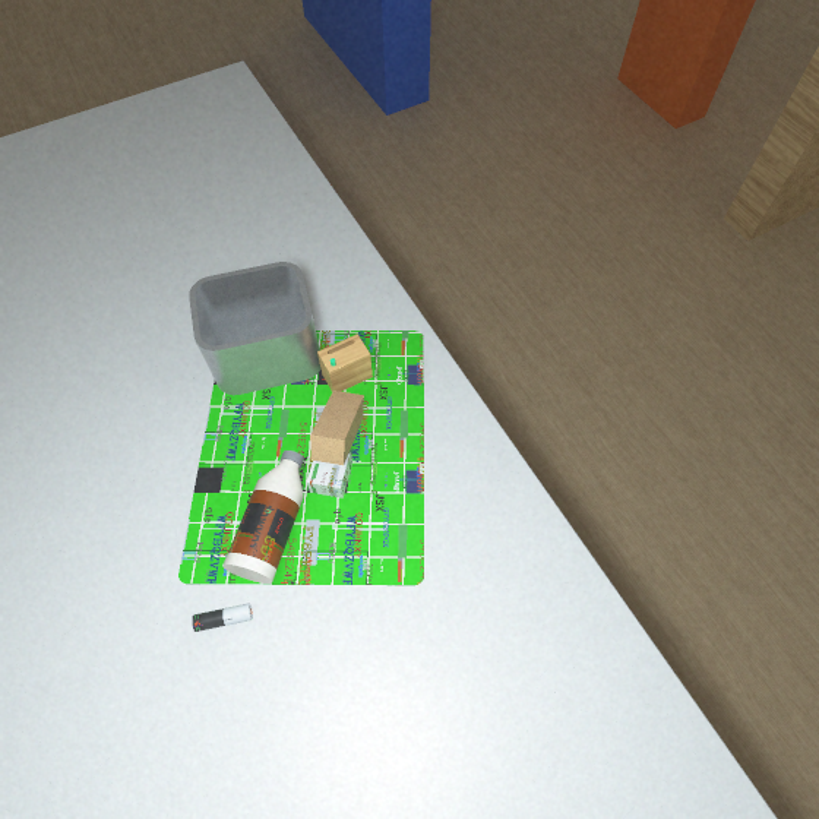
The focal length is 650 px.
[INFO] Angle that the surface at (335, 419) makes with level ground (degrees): 27°
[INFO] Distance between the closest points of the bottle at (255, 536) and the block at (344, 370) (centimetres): 12.4 cm
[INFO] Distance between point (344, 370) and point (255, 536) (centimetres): 27.1 cm
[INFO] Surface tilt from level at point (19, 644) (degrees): 0°
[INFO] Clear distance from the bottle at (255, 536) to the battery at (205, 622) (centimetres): 2.9 cm
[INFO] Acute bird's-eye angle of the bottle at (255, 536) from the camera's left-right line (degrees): 75°
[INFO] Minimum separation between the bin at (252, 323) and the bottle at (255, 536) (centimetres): 13.1 cm
